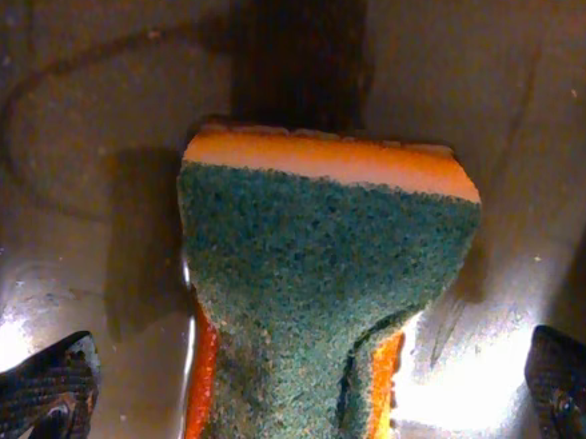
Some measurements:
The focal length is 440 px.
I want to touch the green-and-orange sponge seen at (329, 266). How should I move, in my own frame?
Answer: Right: 3 mm / up: 27 mm / back: 5 mm.
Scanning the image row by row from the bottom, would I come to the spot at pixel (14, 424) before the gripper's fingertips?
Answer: Yes.
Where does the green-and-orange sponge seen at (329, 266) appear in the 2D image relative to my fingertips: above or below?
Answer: Above.
